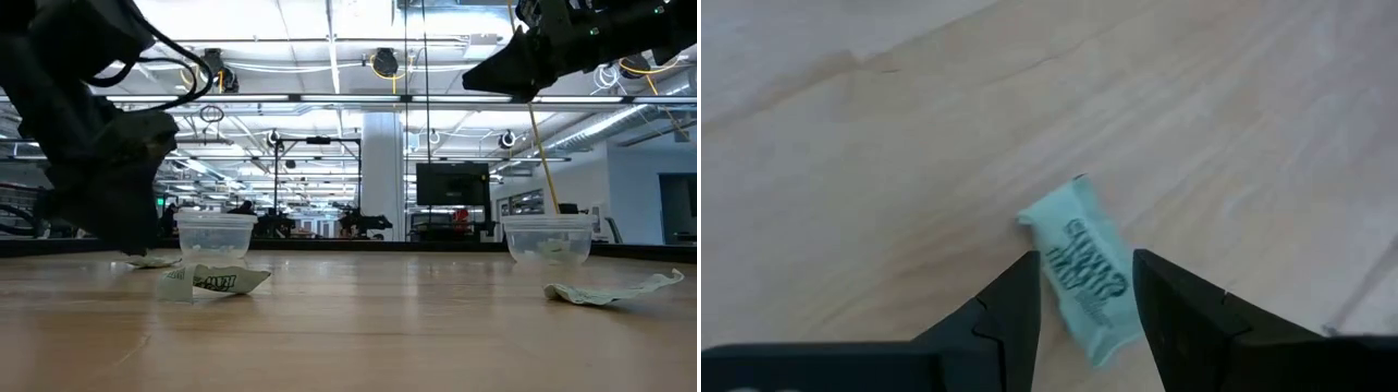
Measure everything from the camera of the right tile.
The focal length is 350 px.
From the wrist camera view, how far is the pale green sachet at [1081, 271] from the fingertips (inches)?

0.5

